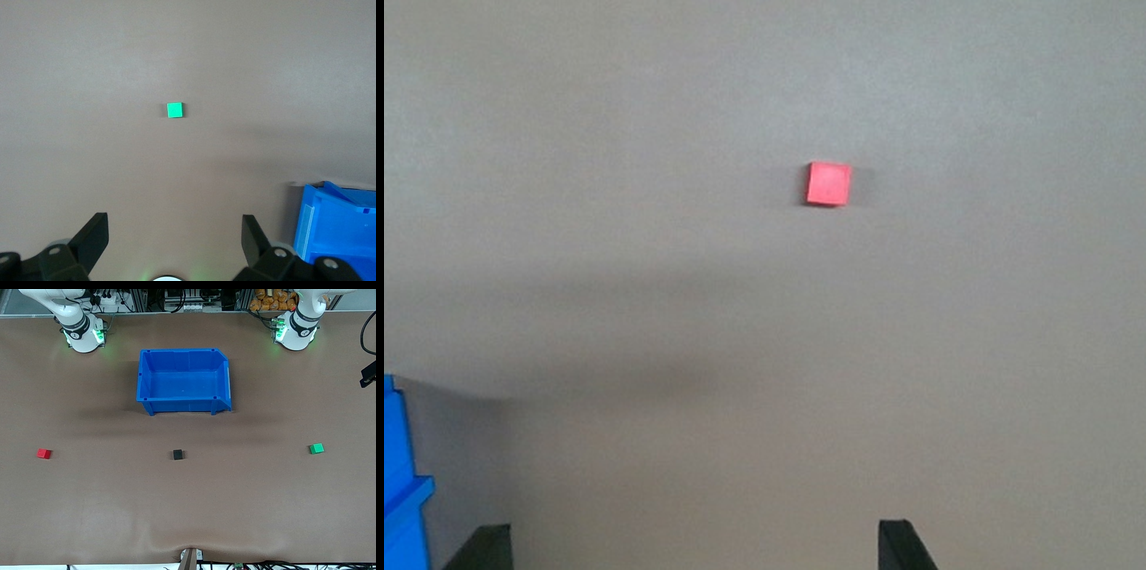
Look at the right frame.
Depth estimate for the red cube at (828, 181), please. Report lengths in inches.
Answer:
22
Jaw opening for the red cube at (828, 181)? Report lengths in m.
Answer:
0.04
